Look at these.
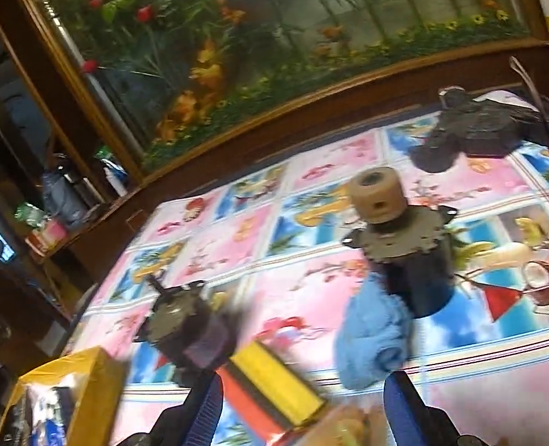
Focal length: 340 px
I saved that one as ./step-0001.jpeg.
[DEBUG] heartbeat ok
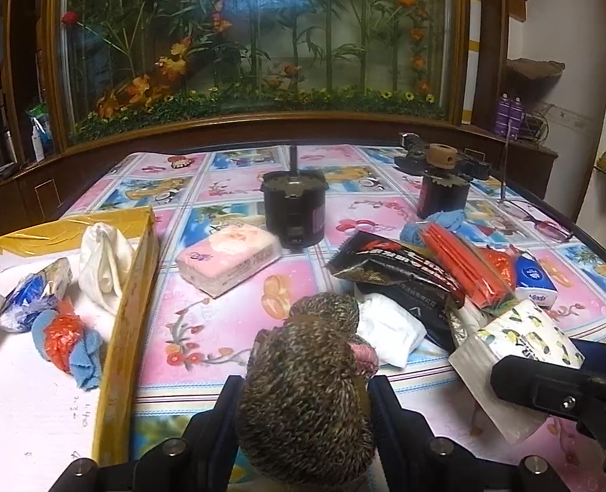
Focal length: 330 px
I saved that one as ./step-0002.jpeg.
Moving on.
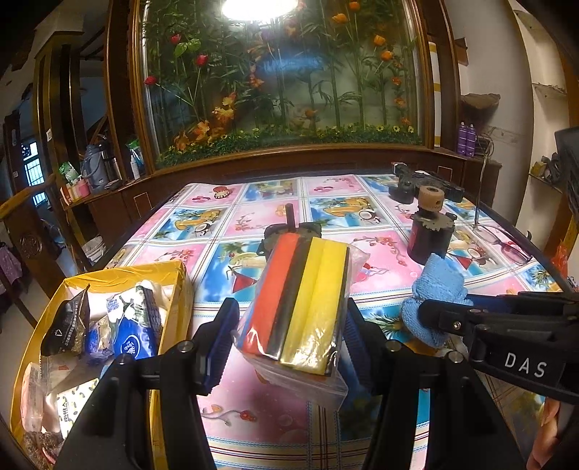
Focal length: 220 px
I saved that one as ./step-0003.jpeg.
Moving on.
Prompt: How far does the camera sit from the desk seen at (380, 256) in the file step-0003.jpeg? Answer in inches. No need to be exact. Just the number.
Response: 11

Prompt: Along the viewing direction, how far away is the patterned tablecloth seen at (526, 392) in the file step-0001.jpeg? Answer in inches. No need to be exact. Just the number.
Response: 5

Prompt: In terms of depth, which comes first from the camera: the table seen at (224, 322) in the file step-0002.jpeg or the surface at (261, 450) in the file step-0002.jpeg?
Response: surface at (261, 450) in the file step-0002.jpeg

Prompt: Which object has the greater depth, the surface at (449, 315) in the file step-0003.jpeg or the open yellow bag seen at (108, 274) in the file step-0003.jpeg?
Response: open yellow bag seen at (108, 274) in the file step-0003.jpeg

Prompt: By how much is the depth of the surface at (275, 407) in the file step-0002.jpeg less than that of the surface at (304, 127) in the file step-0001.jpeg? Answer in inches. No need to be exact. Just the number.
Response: 46

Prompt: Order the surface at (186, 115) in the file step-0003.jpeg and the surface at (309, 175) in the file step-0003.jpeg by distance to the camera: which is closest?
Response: surface at (309, 175) in the file step-0003.jpeg

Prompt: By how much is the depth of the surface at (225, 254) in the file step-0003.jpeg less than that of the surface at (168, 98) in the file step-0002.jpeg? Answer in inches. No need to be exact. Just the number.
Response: 35

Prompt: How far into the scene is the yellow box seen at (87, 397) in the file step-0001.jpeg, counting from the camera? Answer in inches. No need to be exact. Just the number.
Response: 10

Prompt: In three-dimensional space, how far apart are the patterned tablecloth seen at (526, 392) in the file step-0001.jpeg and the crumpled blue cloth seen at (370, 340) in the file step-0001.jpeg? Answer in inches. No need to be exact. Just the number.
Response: 4

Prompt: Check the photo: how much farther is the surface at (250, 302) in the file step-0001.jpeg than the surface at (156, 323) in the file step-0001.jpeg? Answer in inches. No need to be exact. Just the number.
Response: 2

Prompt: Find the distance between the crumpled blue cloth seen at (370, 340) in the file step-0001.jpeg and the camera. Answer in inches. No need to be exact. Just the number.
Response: 7

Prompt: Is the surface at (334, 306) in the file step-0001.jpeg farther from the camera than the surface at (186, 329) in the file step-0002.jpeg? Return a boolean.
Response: true

